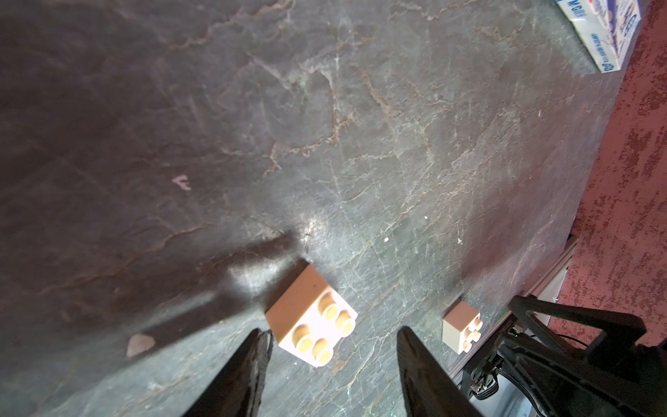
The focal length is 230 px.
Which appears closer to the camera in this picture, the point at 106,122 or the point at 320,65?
the point at 106,122

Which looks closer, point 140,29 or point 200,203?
point 140,29

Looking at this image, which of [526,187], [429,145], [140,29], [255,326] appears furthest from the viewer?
[526,187]

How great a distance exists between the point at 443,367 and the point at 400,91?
29.2cm

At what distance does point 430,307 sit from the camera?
0.210 meters

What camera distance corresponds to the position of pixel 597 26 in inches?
7.92

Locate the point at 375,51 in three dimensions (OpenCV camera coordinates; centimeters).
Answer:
(2.0, -6.6, 10.6)

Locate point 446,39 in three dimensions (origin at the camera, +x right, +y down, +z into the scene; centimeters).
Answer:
(6.3, -8.6, 12.8)

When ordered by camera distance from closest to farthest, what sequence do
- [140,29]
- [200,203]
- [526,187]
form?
1. [140,29]
2. [200,203]
3. [526,187]

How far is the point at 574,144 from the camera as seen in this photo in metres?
0.307

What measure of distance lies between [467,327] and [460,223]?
0.100 metres

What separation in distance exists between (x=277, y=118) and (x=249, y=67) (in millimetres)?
18

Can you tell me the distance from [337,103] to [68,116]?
0.281ft

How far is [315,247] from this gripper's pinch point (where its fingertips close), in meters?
0.040

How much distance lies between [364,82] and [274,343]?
12.9cm

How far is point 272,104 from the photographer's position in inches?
3.49

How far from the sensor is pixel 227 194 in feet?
0.291

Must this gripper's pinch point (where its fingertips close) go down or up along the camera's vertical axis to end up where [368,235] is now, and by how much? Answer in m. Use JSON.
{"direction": "up", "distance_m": 0.035}

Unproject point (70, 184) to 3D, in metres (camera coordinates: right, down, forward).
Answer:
(-0.073, -0.006, 0.065)

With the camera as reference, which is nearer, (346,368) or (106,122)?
(106,122)

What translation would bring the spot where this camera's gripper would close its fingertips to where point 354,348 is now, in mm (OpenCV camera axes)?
(16, 41, 68)

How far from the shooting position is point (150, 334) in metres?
0.088

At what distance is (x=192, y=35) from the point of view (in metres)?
0.070

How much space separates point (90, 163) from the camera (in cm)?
6.6

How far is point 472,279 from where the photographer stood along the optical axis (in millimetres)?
246

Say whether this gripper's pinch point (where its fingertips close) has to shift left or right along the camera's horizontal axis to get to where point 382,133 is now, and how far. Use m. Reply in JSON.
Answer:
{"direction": "right", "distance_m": 0.027}
